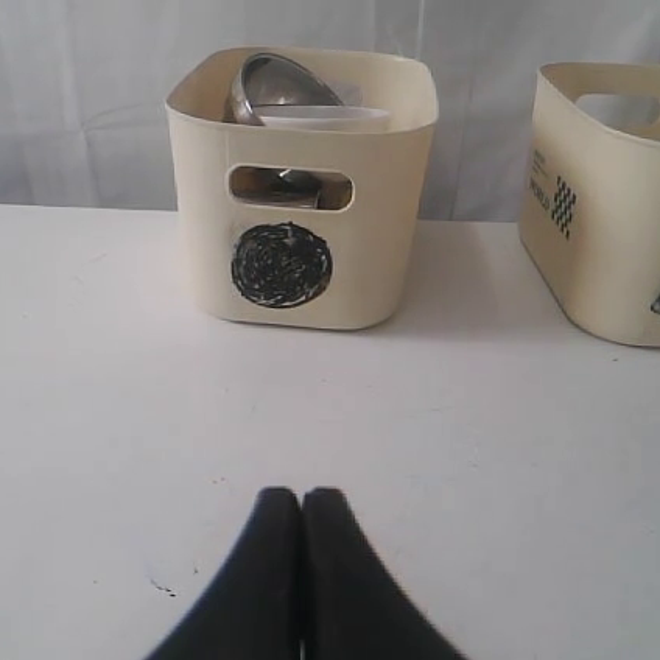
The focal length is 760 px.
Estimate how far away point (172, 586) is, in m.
0.338
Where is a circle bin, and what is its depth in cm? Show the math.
Pixel: (304, 265)
Edges: (176, 179), (418, 195)
Size in pixels = sqrt((418 - 176)**2 + (195 - 179)**2) = 243 px
Physical size ~ 15.6 cm
Depth = focal length * physical size / size in pixels = 760 * 15.6 / 243 = 48.8 cm
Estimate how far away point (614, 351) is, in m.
0.532
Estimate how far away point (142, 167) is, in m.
0.773
